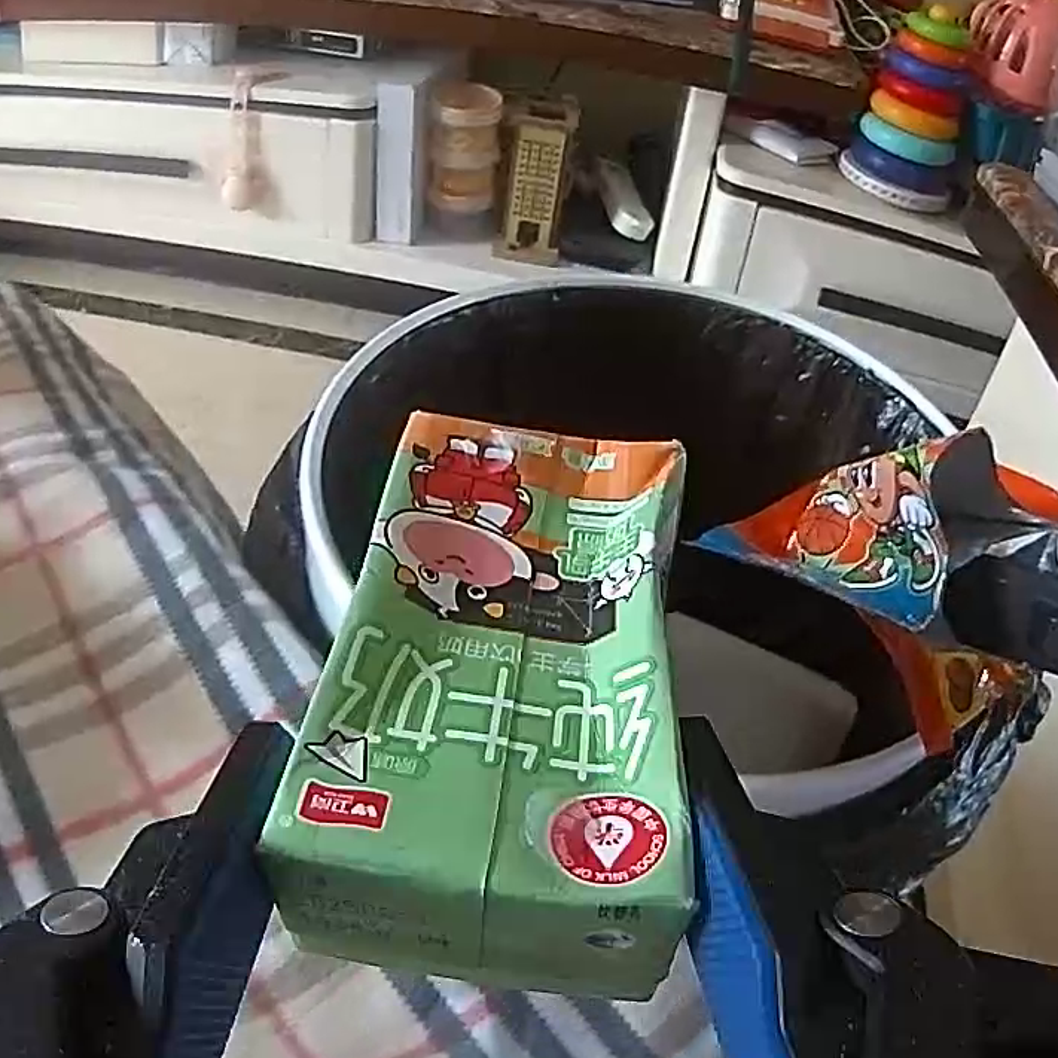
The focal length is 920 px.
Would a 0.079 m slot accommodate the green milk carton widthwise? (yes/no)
Yes
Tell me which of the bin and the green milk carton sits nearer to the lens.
Checking the bin against the green milk carton, the one with less depth is the green milk carton.
